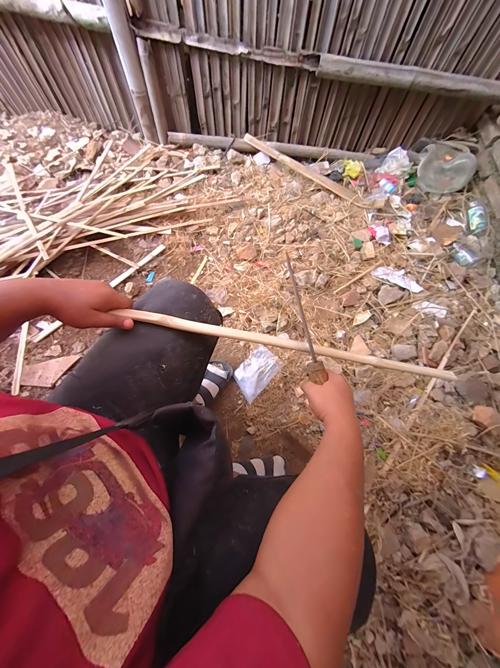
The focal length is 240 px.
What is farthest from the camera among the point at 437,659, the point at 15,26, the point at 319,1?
the point at 15,26

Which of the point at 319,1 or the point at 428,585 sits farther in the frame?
the point at 319,1

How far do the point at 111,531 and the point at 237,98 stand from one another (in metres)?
1.447

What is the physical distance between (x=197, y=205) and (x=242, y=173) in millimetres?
302

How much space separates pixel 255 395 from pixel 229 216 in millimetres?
781

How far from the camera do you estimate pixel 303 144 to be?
1.173 meters

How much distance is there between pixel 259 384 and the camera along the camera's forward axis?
30.52 inches

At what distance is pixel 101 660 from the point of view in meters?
0.160

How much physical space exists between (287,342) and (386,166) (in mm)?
1228

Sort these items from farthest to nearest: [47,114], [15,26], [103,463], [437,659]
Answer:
[47,114] > [15,26] > [437,659] > [103,463]

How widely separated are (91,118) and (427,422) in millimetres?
1848

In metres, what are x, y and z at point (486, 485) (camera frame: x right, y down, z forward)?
(0.671, 0.429, 0.679)

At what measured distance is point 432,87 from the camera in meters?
0.945

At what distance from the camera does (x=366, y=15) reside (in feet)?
2.706

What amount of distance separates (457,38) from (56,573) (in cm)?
167.2

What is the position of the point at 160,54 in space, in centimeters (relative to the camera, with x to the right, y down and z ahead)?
(-34.2, -106.7, 91.6)

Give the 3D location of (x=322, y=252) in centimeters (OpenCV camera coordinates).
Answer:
(29.8, -33.1, 97.7)

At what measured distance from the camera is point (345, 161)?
3.764 ft

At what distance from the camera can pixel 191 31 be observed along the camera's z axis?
2.851 feet

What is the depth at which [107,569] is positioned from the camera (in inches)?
8.22

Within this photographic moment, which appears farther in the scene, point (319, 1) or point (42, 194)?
point (42, 194)

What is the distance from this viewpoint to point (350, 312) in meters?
0.875

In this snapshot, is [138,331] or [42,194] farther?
[42,194]
